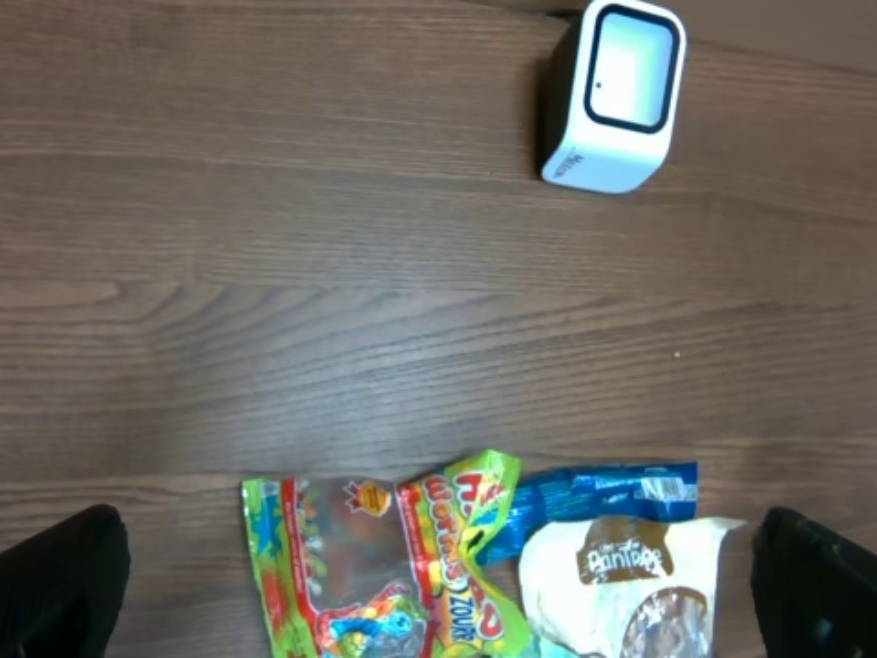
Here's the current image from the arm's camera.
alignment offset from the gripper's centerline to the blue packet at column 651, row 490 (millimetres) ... right 160 / down 221
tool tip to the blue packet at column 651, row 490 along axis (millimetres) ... 264
